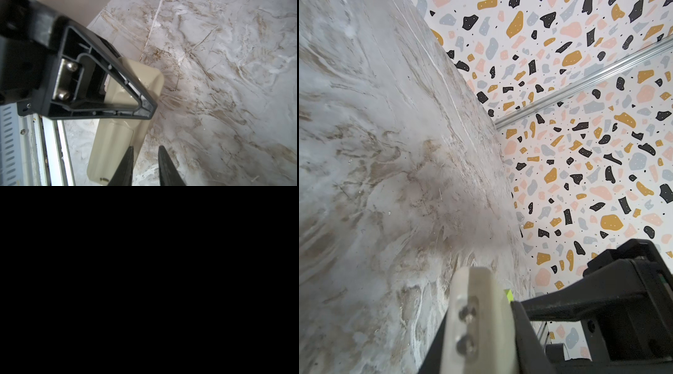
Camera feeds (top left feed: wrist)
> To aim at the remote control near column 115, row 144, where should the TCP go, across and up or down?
Left: 0.03 metres / up: 0.00 metres
